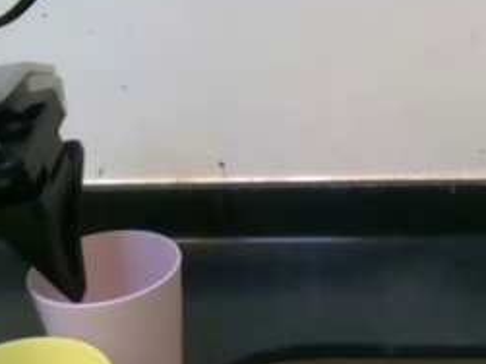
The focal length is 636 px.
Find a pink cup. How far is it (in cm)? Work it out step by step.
Location: (123, 345)
Endpoints: (43, 327), (181, 327)
Apparent size = 181 - 43 = 138 px
Actual size ≈ 6.6 cm
Depth = focal length * actual size / apparent size = 636 * 6.6 / 138 = 30.4 cm
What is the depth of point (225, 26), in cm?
45.0
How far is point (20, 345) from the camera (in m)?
0.259
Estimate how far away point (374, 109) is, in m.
0.470
